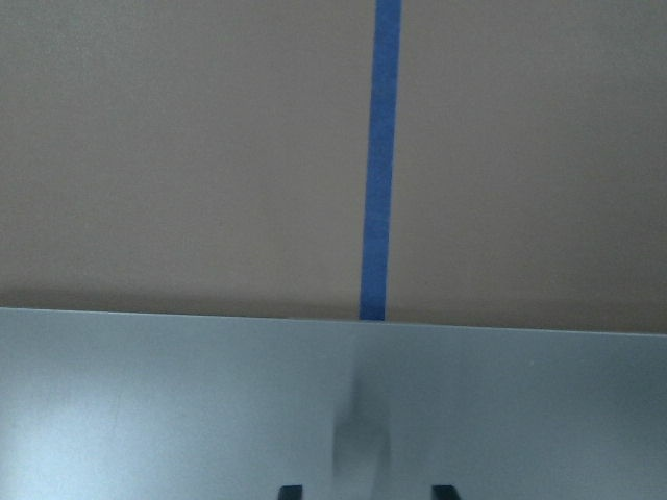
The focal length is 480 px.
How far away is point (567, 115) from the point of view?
0.192m

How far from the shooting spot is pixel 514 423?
0.596 feet

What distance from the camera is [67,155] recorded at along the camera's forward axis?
0.197 m

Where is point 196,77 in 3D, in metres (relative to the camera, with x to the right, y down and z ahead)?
(-0.055, -0.071, 0.196)

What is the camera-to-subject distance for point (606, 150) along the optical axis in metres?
0.192

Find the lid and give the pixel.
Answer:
[156,406]

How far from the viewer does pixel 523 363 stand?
18.2cm

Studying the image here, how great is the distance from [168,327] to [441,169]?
123 millimetres

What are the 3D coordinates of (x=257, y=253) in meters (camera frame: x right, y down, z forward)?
(-0.030, 0.001, 0.194)

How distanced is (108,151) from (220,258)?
63 millimetres

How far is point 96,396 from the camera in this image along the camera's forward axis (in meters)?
0.185

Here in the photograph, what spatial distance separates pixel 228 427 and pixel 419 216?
0.110 meters

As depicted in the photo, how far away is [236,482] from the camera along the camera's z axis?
0.598 ft

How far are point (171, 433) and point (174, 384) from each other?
1.8 centimetres

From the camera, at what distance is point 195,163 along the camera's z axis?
0.641 feet
